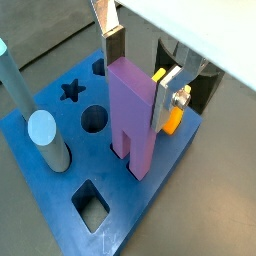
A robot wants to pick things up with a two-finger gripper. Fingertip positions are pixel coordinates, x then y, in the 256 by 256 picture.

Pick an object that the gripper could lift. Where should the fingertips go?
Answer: [[33, 163], [68, 130]]

